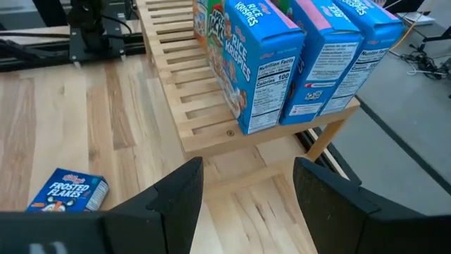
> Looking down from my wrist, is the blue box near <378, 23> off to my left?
no
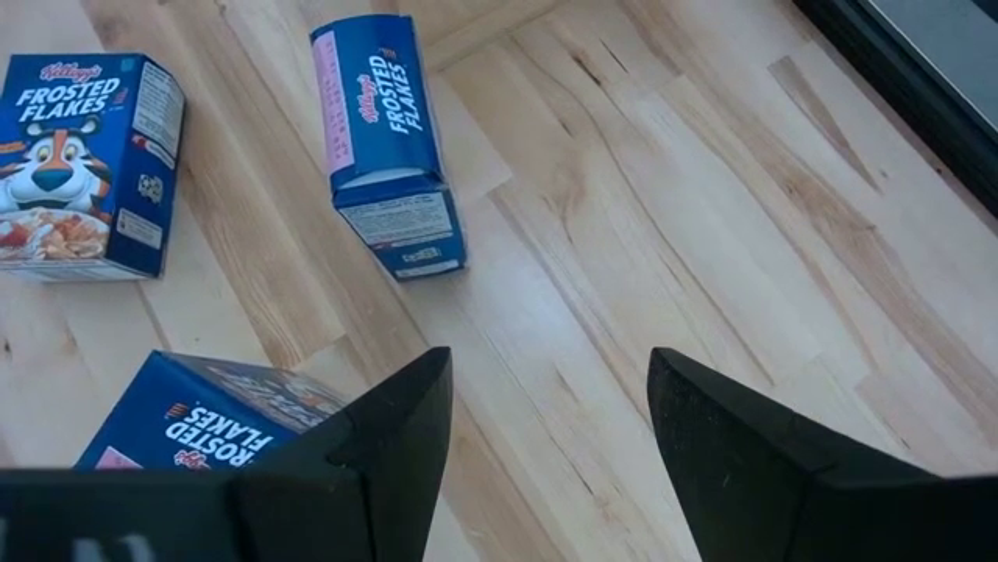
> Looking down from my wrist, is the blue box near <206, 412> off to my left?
yes
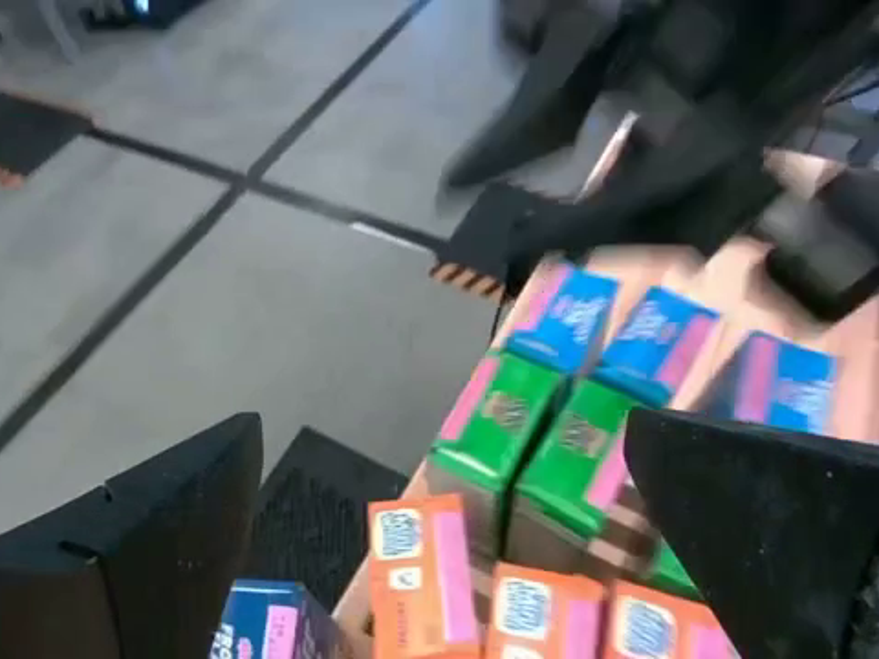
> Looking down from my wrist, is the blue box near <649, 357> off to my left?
no
